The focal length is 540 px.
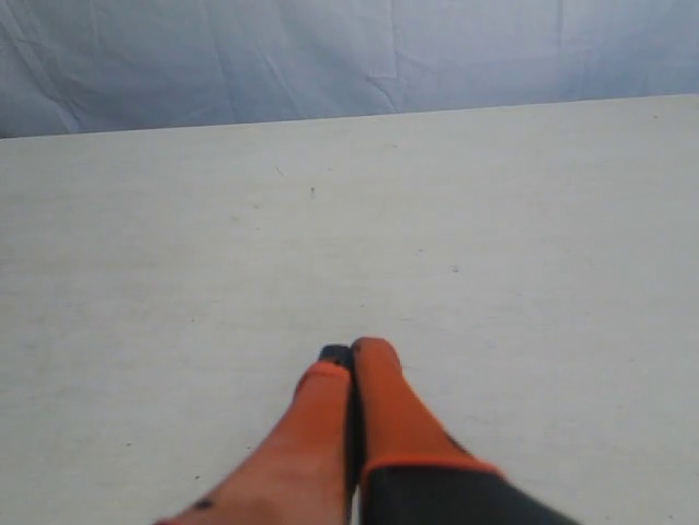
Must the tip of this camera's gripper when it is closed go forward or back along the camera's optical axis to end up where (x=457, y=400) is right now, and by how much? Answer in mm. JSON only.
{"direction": "forward", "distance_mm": 188}

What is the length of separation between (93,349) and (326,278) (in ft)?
0.553

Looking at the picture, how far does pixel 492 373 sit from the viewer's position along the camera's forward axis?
1.050 feet

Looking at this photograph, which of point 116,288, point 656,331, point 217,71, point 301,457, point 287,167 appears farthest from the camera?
point 217,71

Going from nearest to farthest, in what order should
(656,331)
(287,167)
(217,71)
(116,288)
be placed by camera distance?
(656,331)
(116,288)
(287,167)
(217,71)

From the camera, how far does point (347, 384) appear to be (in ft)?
0.318

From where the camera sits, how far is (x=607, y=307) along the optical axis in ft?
1.150

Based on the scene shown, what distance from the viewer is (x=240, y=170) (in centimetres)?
55.6

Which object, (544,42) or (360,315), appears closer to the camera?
(360,315)

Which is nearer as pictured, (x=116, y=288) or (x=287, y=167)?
(x=116, y=288)

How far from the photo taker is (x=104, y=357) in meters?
0.368

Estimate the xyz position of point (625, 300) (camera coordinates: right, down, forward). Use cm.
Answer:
(18.1, 3.9, 35.5)

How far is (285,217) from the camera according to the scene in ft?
1.569

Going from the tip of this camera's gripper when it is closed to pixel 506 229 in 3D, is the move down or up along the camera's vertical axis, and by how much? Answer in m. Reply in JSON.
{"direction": "up", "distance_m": 0.043}

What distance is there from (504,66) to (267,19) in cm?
27.9

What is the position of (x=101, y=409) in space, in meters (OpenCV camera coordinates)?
(-0.151, 0.103, 0.332)

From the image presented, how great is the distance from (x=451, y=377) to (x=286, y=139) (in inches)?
14.54

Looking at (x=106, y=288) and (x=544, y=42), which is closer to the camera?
(x=106, y=288)

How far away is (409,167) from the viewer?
1.727 ft

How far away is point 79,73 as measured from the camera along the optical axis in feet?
2.276

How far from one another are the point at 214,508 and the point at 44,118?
31.85 inches

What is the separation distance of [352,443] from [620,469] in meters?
0.222

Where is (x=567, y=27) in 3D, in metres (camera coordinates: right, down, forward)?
(0.240, -0.233, 0.596)

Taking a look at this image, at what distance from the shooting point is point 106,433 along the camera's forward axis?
318 millimetres

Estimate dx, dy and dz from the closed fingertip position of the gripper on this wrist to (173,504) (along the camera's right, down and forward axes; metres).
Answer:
(-0.091, 0.102, 0.158)

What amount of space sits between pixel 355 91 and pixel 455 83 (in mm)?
122

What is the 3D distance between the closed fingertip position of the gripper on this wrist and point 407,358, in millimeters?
223
